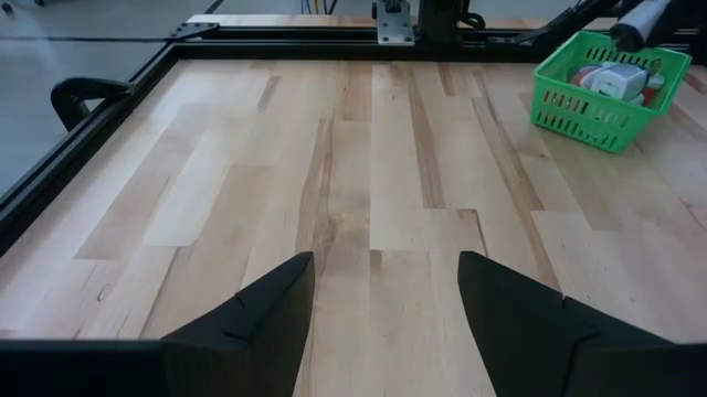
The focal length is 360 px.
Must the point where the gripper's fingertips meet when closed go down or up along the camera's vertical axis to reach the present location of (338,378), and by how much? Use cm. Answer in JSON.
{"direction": "down", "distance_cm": 8.2}

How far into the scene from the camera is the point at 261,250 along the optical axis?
266 mm

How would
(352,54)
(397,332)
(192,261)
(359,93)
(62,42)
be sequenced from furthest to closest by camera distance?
(62,42)
(352,54)
(359,93)
(192,261)
(397,332)

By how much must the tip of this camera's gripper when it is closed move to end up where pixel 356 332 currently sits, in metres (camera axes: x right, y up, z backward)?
(-0.010, -0.062, -0.113)

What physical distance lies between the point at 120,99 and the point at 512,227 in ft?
1.373

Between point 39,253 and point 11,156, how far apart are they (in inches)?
81.69

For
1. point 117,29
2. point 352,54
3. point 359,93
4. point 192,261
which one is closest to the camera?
point 192,261

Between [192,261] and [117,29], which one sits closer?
[192,261]

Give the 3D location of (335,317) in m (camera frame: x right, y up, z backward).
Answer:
(-0.014, -0.074, -0.230)

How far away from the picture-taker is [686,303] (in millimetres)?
235

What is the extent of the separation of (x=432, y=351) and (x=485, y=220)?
0.120m

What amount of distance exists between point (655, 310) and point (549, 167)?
14.7 centimetres

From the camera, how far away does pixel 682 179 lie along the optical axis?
0.321 metres

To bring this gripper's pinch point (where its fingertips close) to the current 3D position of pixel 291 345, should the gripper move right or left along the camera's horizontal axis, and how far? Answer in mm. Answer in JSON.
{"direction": "left", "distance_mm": 25}

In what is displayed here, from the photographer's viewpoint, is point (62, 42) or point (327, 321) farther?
point (62, 42)

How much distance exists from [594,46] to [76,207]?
1.839ft

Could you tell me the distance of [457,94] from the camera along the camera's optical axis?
42.8 cm

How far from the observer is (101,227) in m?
0.282

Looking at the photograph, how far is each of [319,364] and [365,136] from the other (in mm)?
231

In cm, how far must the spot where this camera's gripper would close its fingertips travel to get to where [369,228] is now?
17.2

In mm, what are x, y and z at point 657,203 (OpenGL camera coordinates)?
(255, -1, -300)

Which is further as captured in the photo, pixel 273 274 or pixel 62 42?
pixel 62 42

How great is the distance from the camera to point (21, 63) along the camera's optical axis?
242.8 cm

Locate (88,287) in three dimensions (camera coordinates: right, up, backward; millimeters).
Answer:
(-184, -59, -244)

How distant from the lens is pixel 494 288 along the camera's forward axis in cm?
8.3

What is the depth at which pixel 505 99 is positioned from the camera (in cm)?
42.0

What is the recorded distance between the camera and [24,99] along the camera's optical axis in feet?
6.916
